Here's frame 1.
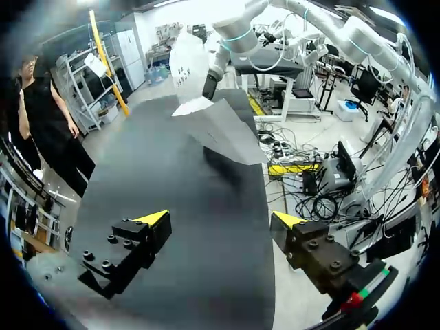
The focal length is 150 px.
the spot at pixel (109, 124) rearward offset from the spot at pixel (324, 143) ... 82.1 centimetres
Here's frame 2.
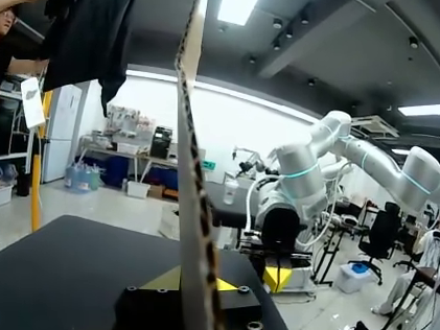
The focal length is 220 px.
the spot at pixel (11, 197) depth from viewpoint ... 198.1 centimetres
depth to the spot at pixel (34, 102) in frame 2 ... 70.4 centimetres
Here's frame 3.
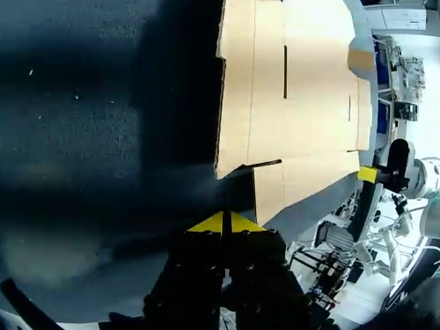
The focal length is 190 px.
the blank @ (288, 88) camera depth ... 12.6 centimetres
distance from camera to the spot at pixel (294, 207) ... 17.6 centimetres
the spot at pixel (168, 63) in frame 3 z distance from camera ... 7.5 centimetres
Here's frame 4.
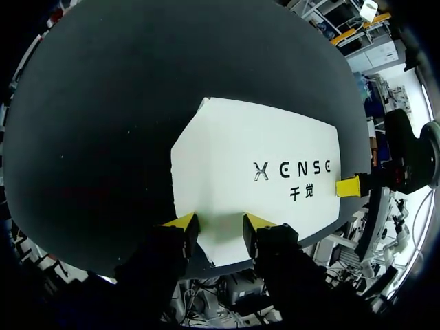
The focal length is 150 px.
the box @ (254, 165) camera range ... 10.8 centimetres
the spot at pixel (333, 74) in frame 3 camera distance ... 17.8 centimetres
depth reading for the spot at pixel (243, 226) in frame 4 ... 10.4 centimetres
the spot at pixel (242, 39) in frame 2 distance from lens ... 354.7 centimetres
